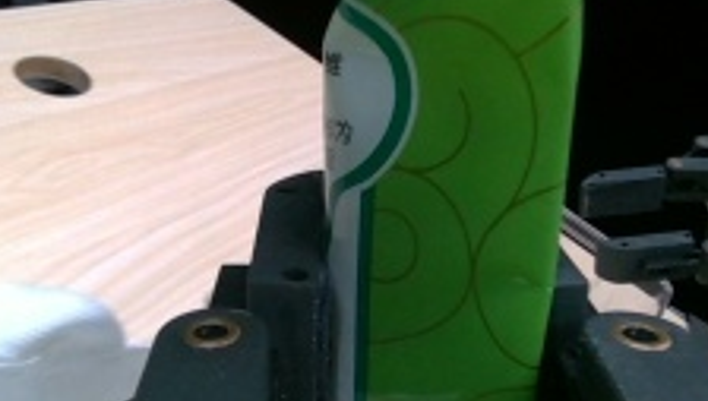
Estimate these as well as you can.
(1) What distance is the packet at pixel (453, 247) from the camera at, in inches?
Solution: 3.0 inches
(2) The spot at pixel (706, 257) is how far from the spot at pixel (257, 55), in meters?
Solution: 0.422 meters
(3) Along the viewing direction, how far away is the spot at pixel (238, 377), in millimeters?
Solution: 66 millimeters
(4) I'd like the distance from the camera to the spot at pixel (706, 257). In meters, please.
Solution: 0.294 meters
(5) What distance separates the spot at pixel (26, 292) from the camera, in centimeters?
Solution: 17.2 centimeters
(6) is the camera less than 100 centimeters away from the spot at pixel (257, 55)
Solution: yes
